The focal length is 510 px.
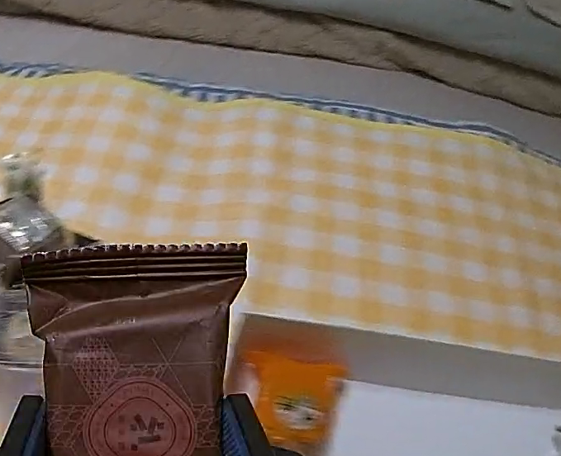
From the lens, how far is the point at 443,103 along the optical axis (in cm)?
63.6

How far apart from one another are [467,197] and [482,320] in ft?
0.445

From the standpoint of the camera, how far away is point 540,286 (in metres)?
0.404

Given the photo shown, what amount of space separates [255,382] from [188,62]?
45.5cm

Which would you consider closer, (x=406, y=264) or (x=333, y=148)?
(x=406, y=264)

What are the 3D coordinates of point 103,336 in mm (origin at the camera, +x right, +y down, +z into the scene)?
(-39, 24, 107)

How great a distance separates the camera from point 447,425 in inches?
11.85

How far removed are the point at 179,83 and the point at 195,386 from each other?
1.660 feet

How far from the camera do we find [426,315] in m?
0.364

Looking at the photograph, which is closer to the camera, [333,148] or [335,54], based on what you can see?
[333,148]

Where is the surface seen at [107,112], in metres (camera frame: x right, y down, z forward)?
(-0.162, -0.115, 0.466)

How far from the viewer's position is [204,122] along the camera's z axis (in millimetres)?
495

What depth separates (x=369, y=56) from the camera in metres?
0.668

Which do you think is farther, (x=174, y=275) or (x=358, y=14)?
(x=358, y=14)

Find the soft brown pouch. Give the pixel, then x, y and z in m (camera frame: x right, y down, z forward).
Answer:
(136, 406), at (-0.030, 0.039, 0.104)

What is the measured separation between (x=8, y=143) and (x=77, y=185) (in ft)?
0.316

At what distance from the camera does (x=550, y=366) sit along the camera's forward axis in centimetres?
29.9

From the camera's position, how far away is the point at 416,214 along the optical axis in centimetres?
43.5
